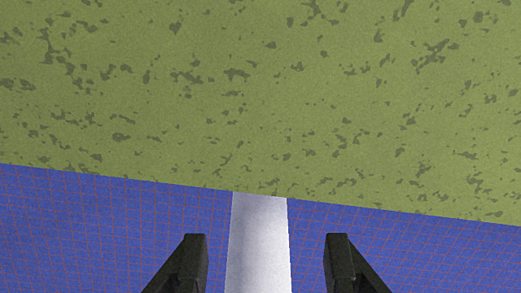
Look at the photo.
How far ahead of the fingertips is the spot at (222,10), measured along the gripper's pointing direction?
[1] 0.13 meters [2] 0.06 meters
1
Which side would I find the spot at (222,10) on relative to my fingers, left or right?
[1] left [2] right
1
Distance from the jaw tips to the spot at (277,137) along the approach axis?
[1] 0.13 meters [2] 0.06 meters
1
How far past the fingertips, in the pointing direction, is the spot at (120,170)?
[1] 0.24 meters [2] 0.13 meters [3] 0.45 meters
2
Where does the spot at (120,170) sit laterally compared with the fingertips?
[1] left 0.09 meters [2] right 0.09 meters
1
